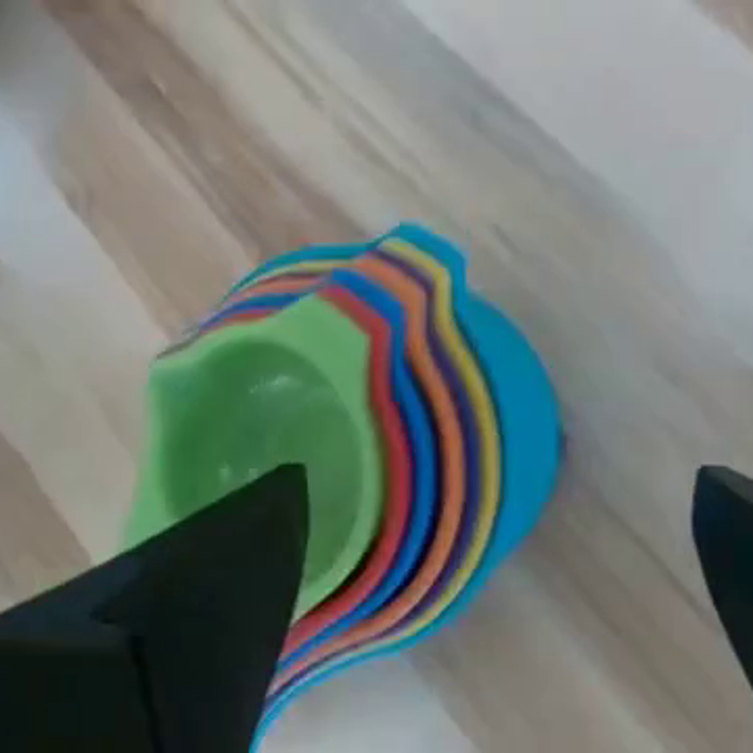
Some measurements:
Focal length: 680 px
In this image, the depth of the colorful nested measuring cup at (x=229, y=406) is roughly 13.9 cm.
